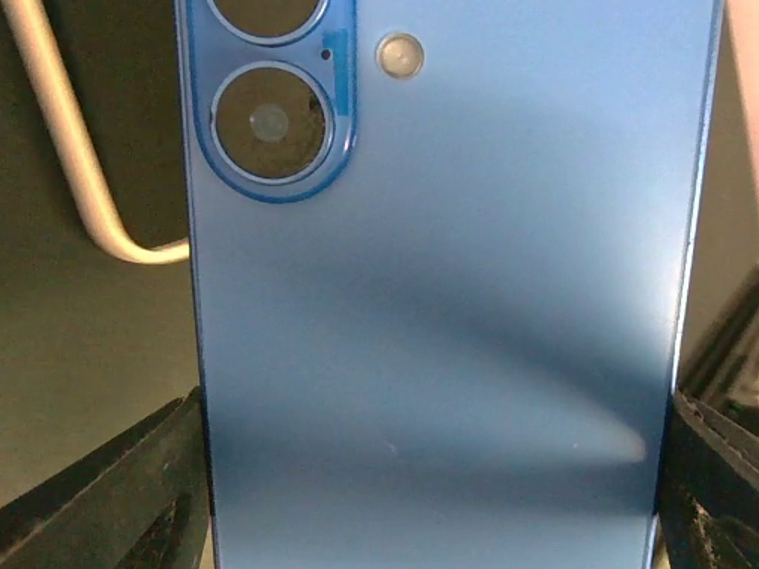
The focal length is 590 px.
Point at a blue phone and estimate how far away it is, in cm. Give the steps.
Pixel: (447, 72)
Opposite edges: (191, 226), (693, 226)
Apparent span = 693 - 191 = 502 px
Actual span ≈ 6.7 cm
Distance = focal length · actual span / apparent span = 590 · 6.7 / 502 = 7.9 cm
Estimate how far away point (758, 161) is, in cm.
69.2
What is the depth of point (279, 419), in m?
0.08
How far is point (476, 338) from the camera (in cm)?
8.1
